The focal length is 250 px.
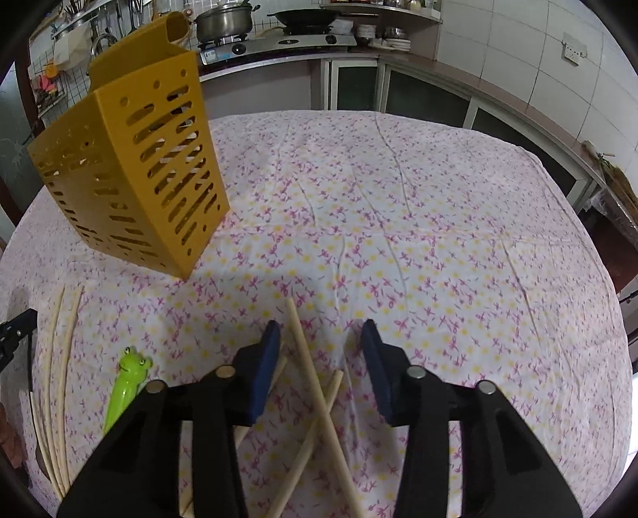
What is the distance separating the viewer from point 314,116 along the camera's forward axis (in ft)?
0.945

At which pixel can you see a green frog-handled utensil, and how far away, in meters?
(128, 381), 0.098 meters

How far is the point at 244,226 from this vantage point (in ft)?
0.576

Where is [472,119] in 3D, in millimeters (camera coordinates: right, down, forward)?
(588, -545, 692)

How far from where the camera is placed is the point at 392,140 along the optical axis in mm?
252

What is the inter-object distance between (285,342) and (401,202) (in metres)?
0.142

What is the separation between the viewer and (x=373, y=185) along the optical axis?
201mm

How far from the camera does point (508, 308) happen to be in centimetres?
13.3

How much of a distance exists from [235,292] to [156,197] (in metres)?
0.074

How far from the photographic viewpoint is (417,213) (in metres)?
0.183

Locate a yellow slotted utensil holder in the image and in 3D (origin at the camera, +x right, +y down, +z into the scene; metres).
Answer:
(132, 175), at (-0.088, -0.040, 0.086)

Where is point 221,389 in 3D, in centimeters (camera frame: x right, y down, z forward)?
(-3.2, 4.1, 6.7)

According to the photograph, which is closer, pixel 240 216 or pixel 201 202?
pixel 201 202

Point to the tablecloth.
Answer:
(398,220)

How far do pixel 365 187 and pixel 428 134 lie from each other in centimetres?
16.4

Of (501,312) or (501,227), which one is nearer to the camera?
(501,312)

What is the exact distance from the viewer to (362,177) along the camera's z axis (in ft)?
0.684

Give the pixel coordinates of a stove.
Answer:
[303, 40]

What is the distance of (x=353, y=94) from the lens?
3.269 feet

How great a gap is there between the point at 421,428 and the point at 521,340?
130mm

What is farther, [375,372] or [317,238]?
[317,238]
